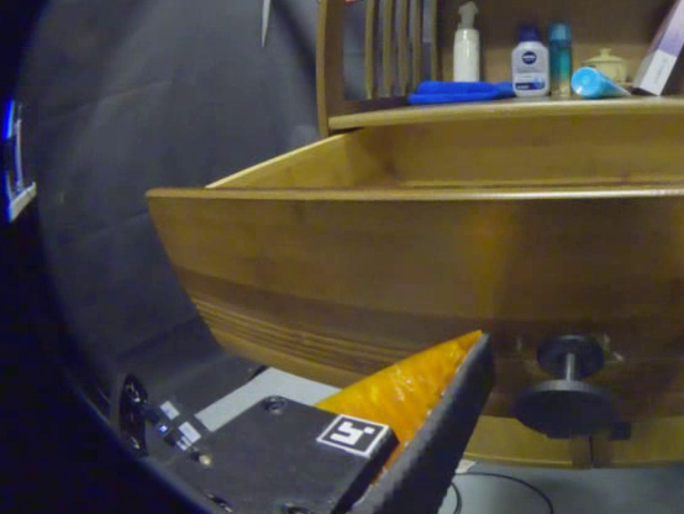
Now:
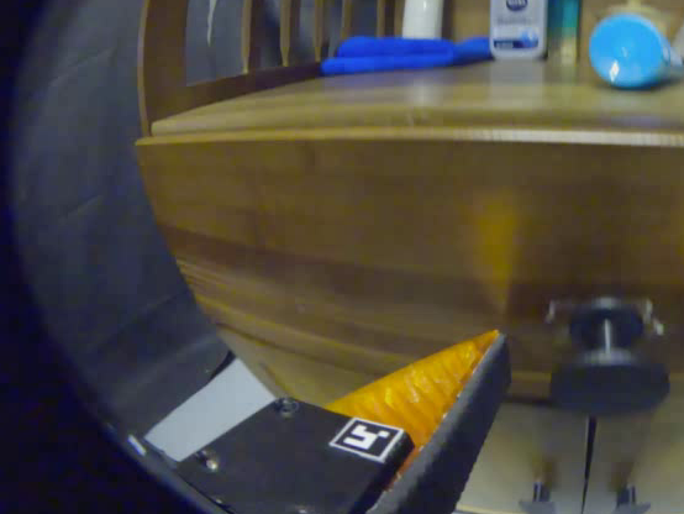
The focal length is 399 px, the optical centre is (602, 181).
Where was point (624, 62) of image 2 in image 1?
[584, 86]
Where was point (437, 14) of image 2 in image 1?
[476, 65]
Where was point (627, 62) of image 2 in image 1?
[586, 86]
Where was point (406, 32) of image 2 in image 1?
[456, 77]
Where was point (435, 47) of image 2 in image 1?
[480, 88]
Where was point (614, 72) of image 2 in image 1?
[582, 94]
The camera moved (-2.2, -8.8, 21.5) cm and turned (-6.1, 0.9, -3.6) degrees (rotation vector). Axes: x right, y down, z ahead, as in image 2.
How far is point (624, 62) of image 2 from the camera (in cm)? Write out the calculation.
Match in image 1: (584, 86)
Lens distortion: too large to triangulate
Estimated depth: about 15.1 cm
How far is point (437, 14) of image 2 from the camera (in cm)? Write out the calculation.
Match in image 1: (476, 65)
Lens distortion: too large to triangulate
Estimated depth: about 37.7 cm
